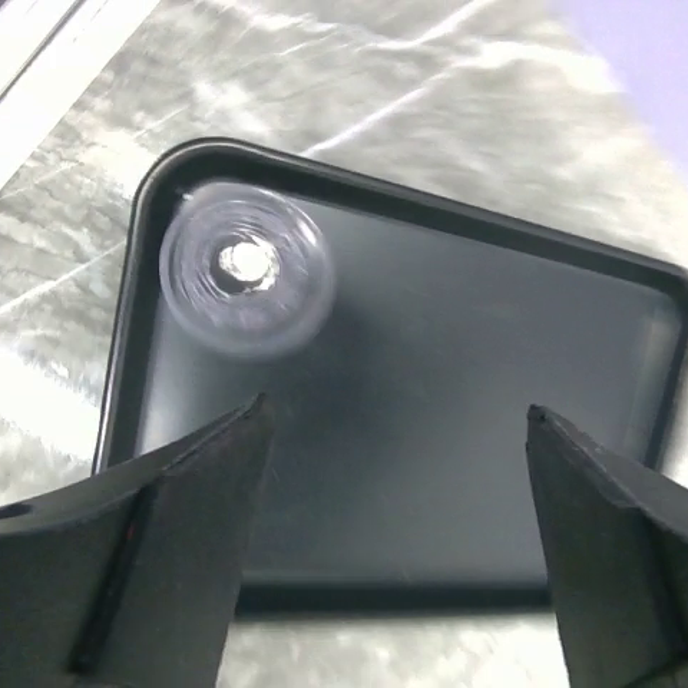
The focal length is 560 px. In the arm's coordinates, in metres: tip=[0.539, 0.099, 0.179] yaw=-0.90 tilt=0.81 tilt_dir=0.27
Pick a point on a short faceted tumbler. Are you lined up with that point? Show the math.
Short faceted tumbler: pixel (245, 265)
Going straight down, the gripper lands at: (297, 337)
Gap right in the picture ≈ -0.025 m
Gap up in the picture ≈ 0.038 m
Picture right, in the arm's axes = (cos(yaw), sin(yaw)) = (cos(-0.90), sin(-0.90)) = (0.622, -0.783)
Picture up, in the arm's axes = (-sin(yaw), cos(yaw)) = (0.783, 0.622)
Move = gap right * picture right + gap up * picture up = -0.025 * (0.622, -0.783) + 0.038 * (0.783, 0.622) = (0.014, 0.043) m
Goal = tip + move = (0.539, 0.099) + (0.014, 0.043) = (0.553, 0.142) m
Distance to move = sqrt(0.014^2 + 0.043^2) = 0.045 m
Lined up (within 0.02 m)? 0.045 >= 0.02, so no
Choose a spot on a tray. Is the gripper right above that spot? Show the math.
Tray: pixel (472, 316)
Going straight down, the gripper lands at: (297, 337)
Gap right in the picture ≈ 0.102 m
Gap up in the picture ≈ 0.010 m
Picture right, in the arm's axes = (cos(yaw), sin(yaw)) = (cos(-0.90), sin(-0.90)) = (0.622, -0.783)
Picture up, in the arm's axes = (-sin(yaw), cos(yaw)) = (0.783, 0.622)
Move = gap right * picture right + gap up * picture up = 0.102 * (0.622, -0.783) + 0.010 * (0.783, 0.622) = (0.071, -0.074) m
Goal = tip + move = (0.539, 0.099) + (0.071, -0.074) = (0.610, 0.025) m
Distance to move = sqrt(0.071^2 + (-0.074)^2) = 0.103 m
Lined up (within 0.02 m)? 0.103 >= 0.02, so no
